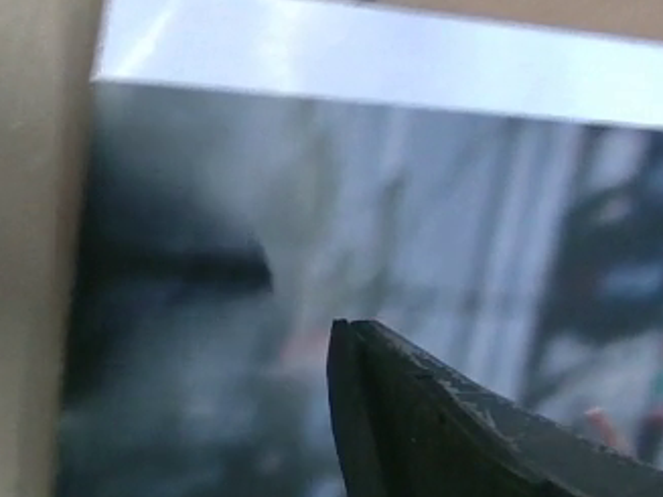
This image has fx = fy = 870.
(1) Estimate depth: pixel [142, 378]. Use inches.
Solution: The depth is 6.3 in.
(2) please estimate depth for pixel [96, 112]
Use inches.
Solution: 5.5 in, roughly.
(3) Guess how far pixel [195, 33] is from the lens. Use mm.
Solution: The depth is 144 mm.
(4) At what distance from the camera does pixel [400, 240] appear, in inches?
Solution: Maybe 7.0 in.
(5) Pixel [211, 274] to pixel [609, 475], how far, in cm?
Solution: approx 8.5 cm
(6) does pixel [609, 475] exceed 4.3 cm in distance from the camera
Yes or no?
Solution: Yes.
